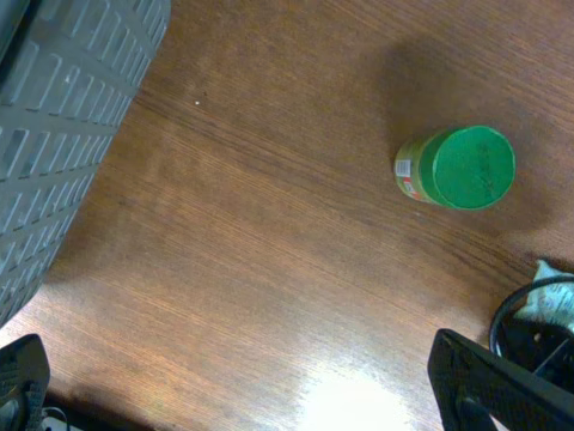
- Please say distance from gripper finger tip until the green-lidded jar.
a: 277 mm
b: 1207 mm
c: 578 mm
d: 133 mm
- a: 277 mm
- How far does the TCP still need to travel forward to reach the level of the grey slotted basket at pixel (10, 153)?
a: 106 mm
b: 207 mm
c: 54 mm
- a: 106 mm
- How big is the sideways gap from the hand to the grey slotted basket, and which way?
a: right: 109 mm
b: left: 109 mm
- b: left: 109 mm
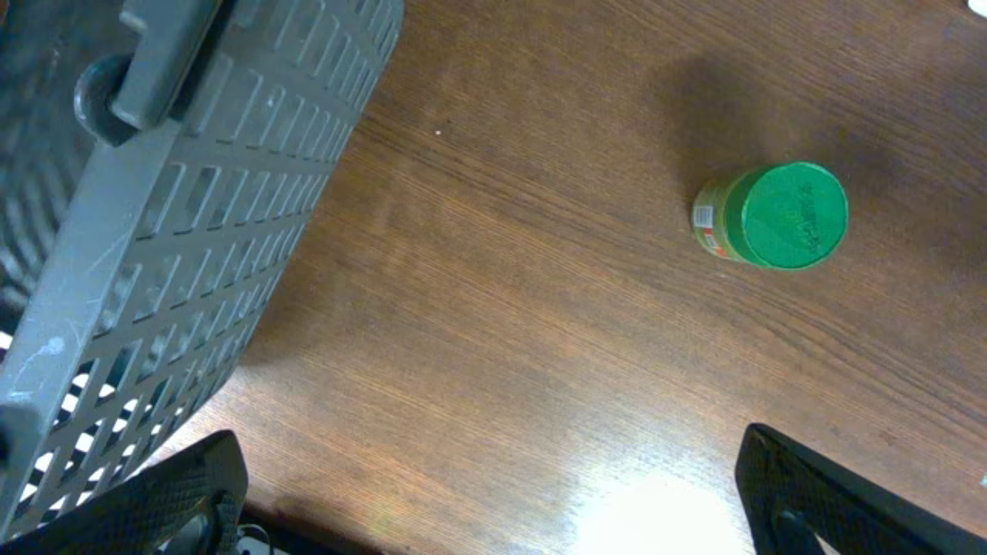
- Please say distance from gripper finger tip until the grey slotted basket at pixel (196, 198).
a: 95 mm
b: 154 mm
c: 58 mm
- b: 154 mm
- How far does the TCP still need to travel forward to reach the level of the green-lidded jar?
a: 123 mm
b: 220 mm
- b: 220 mm
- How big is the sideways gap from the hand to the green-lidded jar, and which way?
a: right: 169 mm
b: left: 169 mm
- a: right: 169 mm
